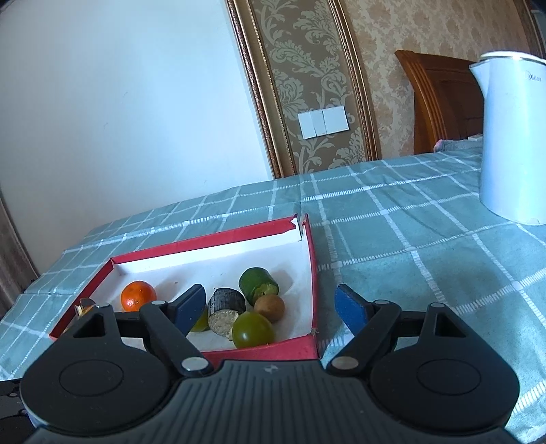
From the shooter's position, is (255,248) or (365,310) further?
(255,248)

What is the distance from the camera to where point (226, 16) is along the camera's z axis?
66.1cm

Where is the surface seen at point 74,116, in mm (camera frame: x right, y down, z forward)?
(-737, -418, 680)

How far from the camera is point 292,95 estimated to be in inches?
29.17

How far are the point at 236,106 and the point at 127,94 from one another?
40.0 centimetres

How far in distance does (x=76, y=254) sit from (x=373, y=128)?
3.397ft

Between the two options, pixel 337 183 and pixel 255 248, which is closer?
pixel 255 248

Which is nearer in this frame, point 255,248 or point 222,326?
point 222,326

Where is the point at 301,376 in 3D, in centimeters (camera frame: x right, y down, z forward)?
(0.7, 3.4, 5.2)

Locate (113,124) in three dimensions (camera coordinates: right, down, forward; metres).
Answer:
(-0.562, -0.371, 0.733)

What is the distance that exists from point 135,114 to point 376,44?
950 mm

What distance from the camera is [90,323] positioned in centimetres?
6.8

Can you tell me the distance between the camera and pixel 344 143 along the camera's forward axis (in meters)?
0.833

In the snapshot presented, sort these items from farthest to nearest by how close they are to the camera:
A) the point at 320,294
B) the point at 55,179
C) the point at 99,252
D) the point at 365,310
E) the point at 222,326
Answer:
the point at 55,179, the point at 99,252, the point at 320,294, the point at 222,326, the point at 365,310

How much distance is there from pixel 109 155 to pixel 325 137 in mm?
772

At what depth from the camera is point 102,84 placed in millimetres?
666

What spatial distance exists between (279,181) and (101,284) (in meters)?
0.440

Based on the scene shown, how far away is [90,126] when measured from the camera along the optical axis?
71.2 cm

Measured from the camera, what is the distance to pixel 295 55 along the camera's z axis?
2.271 feet

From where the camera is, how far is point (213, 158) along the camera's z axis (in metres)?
0.856

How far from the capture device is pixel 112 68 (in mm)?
651

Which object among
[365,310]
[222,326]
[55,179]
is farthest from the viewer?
[55,179]

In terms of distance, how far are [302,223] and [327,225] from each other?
61 millimetres
